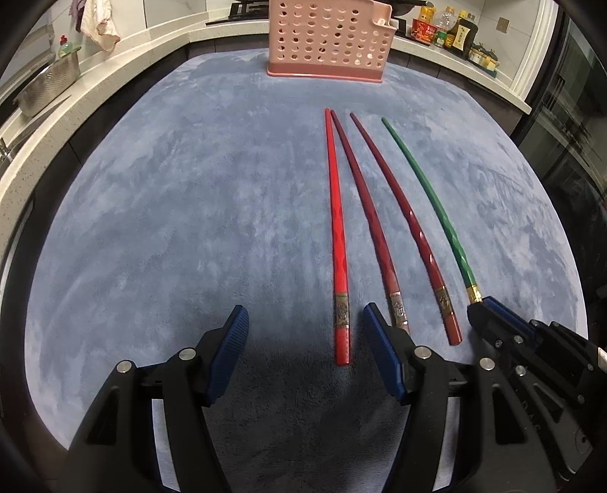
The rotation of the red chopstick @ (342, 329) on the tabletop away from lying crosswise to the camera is 90 degrees.
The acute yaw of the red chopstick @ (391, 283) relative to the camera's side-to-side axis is 78 degrees.
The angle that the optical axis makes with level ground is 62 degrees.
